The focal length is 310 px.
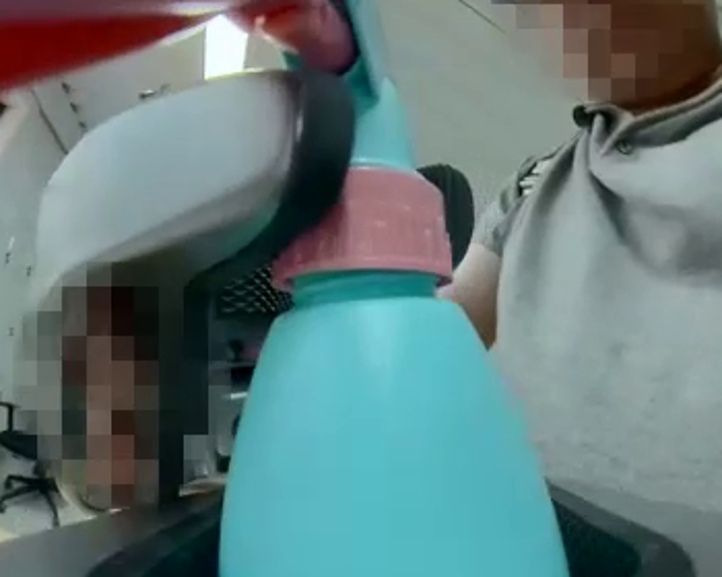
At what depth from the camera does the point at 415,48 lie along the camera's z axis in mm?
1481

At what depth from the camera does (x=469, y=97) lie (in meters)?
1.691

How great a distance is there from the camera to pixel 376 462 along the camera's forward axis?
0.065 meters

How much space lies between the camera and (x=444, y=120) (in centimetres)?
188.7

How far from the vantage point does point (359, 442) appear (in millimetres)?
67

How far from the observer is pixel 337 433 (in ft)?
0.226
